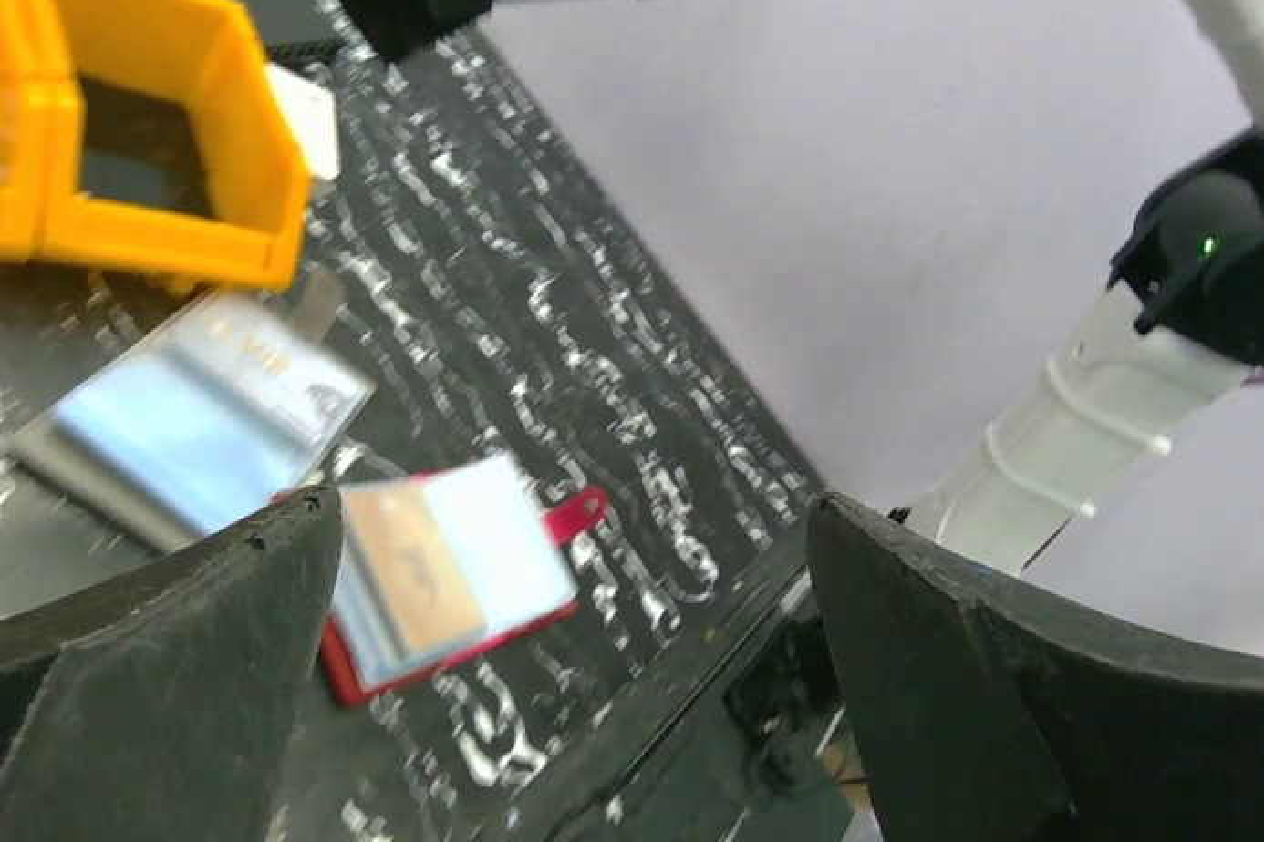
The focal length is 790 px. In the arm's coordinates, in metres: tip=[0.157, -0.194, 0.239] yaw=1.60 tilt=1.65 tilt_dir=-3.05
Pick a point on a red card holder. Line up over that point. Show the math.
Red card holder: at (579, 513)
Where the gripper would land: (166, 828)
Error right in the image ≈ 0.167 m
Error up in the image ≈ 0.209 m
Image right, in the arm's axes = (cos(yaw), sin(yaw)) = (cos(1.60), sin(1.60)) = (-0.029, 1.000)
Image up, in the arm's axes = (-sin(yaw), cos(yaw)) = (-1.000, -0.029)
Move = error right × image right + error up × image up = 0.167 × (-0.029, 1.000) + 0.209 × (-1.000, -0.029) = (-0.214, 0.161) m
Target = tip + move = (0.157, -0.194) + (-0.214, 0.161) = (-0.057, -0.033) m
Distance to move = √((-0.214)² + 0.161²) = 0.268 m
Lined up to begin with (within 0.02 m)? 0.268 ≥ 0.02, so no
